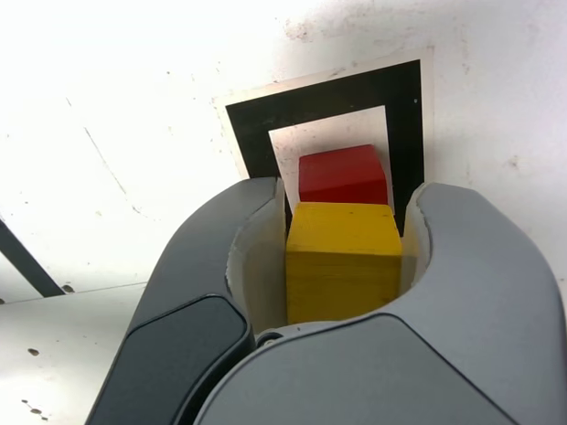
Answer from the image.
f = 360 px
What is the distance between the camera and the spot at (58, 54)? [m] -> Somewhere near 0.172 m.
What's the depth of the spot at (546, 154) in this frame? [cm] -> Roughly 19.2 cm from the viewpoint.
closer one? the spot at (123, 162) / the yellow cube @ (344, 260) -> The yellow cube @ (344, 260) is closer to the camera.
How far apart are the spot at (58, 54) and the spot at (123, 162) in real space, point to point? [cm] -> 6.1 cm or so.
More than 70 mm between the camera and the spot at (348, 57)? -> Yep.
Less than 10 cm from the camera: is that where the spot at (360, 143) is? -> Nope.
